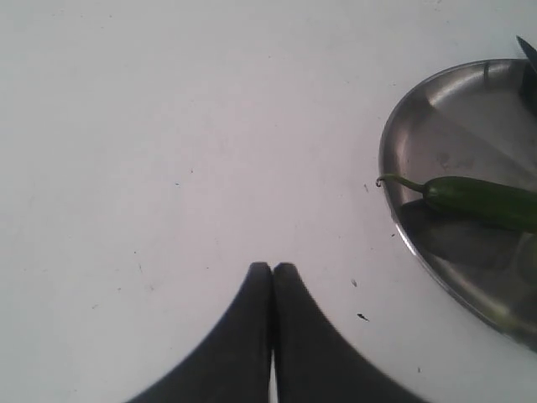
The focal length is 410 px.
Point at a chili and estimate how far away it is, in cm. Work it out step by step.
Pixel: (478, 200)
Edge pixels: (456, 211), (463, 177)
Span in the image = sqrt((463 - 456)^2 + (211 - 177)^2) = 35 px
Actual span: about 2.5 cm
Depth = focal length * actual span / span in the image = 410 * 2.5 / 35 = 29.3 cm
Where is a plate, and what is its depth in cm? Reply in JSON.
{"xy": [419, 109], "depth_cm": 33.9}
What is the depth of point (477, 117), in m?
0.331
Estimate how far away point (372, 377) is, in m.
0.066
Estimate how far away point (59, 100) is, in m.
0.378
